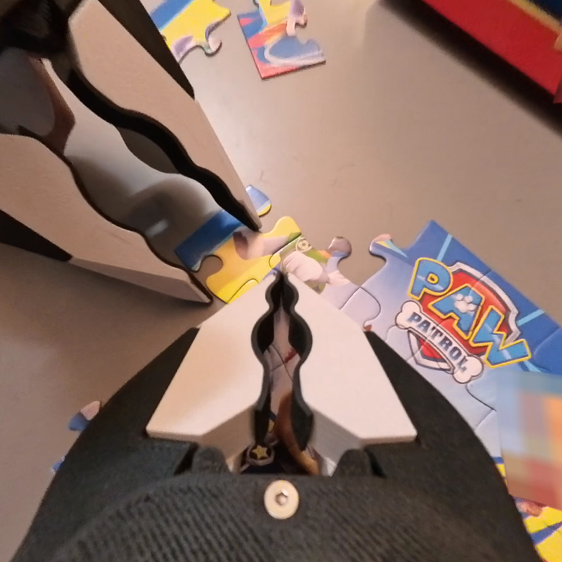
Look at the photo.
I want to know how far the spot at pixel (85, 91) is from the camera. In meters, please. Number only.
0.106
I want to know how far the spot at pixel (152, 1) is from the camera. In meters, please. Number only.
0.219
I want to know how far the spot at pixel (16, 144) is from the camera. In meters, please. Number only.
0.093
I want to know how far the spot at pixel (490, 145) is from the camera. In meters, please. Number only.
0.180
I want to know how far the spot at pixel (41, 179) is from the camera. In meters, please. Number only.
0.098
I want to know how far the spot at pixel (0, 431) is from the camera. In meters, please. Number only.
0.141
